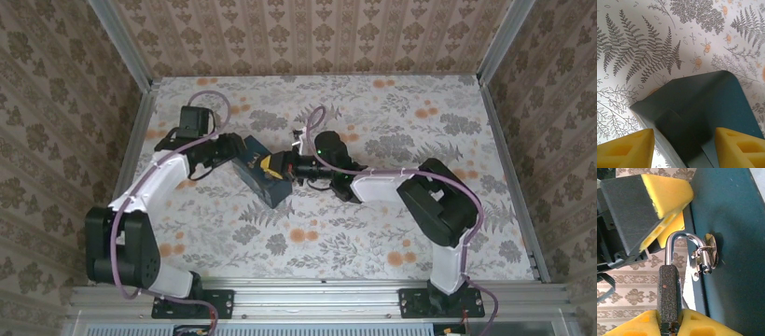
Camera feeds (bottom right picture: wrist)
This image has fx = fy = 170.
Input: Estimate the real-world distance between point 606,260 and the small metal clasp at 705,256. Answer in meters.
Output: roughly 0.08 meters
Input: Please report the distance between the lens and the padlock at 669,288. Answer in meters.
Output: It's about 0.09 meters away.
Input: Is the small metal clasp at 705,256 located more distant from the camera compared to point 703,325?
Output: Yes.
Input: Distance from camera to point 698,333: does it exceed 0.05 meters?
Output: Yes.
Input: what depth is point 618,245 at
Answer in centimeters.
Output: 13 centimeters.
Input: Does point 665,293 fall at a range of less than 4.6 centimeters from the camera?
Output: No.
